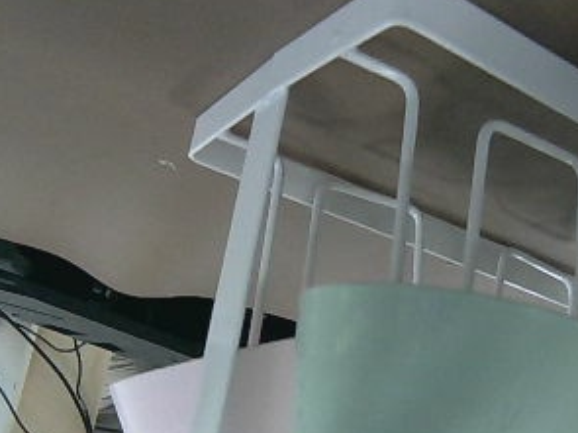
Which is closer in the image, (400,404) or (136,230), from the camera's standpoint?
(400,404)

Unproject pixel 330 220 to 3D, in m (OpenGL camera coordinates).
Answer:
(0.018, -0.002, -0.406)

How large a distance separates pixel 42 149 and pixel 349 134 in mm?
148

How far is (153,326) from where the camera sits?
62.0 centimetres

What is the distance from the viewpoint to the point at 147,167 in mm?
389

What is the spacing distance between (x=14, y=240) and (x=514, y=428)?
0.43 meters

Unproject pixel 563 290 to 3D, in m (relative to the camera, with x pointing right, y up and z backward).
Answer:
(0.125, -0.033, -0.405)

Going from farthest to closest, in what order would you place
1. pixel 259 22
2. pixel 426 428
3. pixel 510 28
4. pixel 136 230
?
pixel 136 230 → pixel 259 22 → pixel 510 28 → pixel 426 428

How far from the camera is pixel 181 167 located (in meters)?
0.38

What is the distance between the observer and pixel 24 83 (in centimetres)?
33.6

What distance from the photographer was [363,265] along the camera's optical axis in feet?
1.51

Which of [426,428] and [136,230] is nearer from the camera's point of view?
[426,428]

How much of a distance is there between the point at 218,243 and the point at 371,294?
0.953 ft

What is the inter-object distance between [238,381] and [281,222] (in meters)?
0.16

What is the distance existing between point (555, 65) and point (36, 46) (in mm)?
164

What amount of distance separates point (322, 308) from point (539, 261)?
0.745ft

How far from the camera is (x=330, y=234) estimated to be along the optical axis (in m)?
0.42

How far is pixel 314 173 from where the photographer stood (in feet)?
1.16

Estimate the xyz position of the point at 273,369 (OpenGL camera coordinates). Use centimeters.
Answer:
(-0.5, -4.6, -27.1)

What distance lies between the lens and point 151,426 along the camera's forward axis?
274 millimetres

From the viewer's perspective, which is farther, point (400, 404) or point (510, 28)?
point (510, 28)

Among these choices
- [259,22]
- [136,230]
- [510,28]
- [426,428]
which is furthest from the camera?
[136,230]

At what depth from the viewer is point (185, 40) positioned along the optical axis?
0.28 metres
